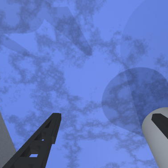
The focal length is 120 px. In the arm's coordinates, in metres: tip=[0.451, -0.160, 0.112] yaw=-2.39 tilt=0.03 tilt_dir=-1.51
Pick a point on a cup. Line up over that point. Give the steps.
Cup: pixel (161, 144)
Going straight down, the gripper lands at: (94, 83)
Offset right in the image ≈ 0.071 m
Offset up in the image ≈ -0.056 m
Image right, in the arm's axes = (cos(yaw), sin(yaw)) = (cos(-2.39), sin(-2.39)) = (-0.731, -0.683)
Image up, in the arm's axes = (-sin(yaw), cos(yaw)) = (0.683, -0.731)
Move = offset right × image right + offset up × image up = 0.071 × (-0.731, -0.683) + (-0.056) × (0.683, -0.731) = (-0.090, -0.008) m
Goal = tip + move = (0.451, -0.160) + (-0.090, -0.008) = (0.361, -0.168) m
Distance to move = √((-0.090)² + (-0.008)²) = 0.090 m
Lined up already (within 0.02 m)? 0.090 ≥ 0.02, so no
